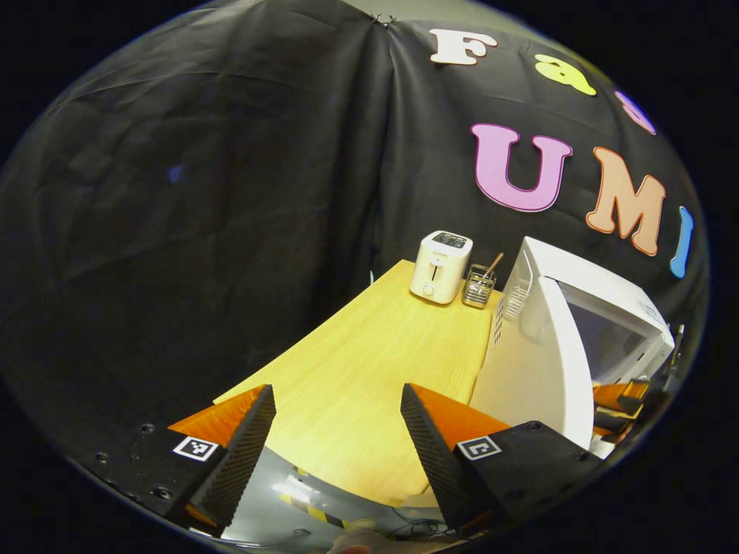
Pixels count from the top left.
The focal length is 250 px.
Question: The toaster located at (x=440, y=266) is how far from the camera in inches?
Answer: 23.9

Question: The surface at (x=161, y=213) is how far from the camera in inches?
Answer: 10.6

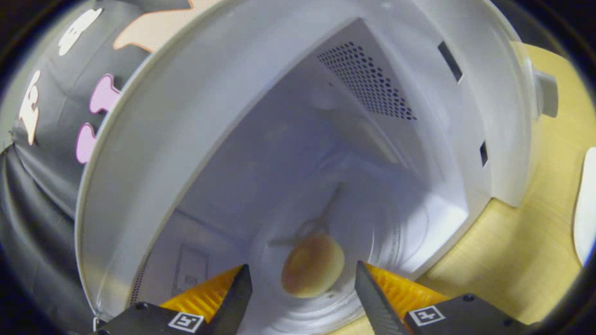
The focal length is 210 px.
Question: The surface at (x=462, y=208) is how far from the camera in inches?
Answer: 5.1

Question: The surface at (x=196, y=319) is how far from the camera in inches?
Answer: 2.2

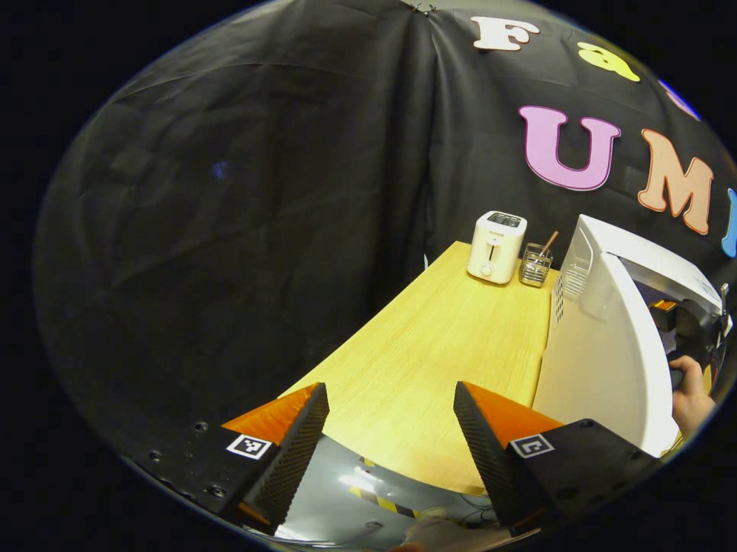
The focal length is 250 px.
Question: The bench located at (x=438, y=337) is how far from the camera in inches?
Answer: 16.7

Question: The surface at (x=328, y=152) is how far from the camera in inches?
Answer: 17.6

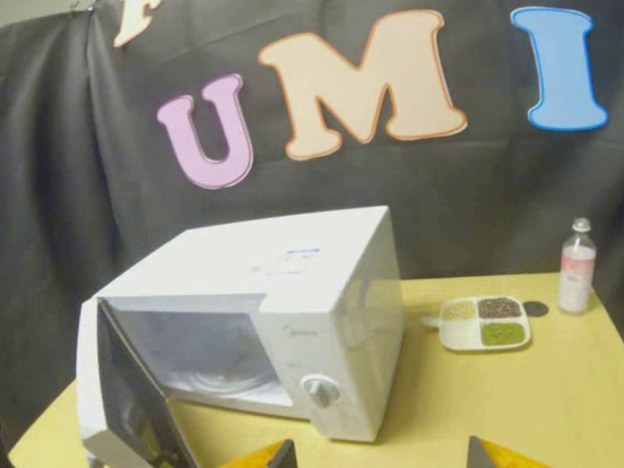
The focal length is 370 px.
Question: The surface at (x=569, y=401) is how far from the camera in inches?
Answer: 13.0

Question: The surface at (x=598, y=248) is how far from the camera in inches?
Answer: 22.0

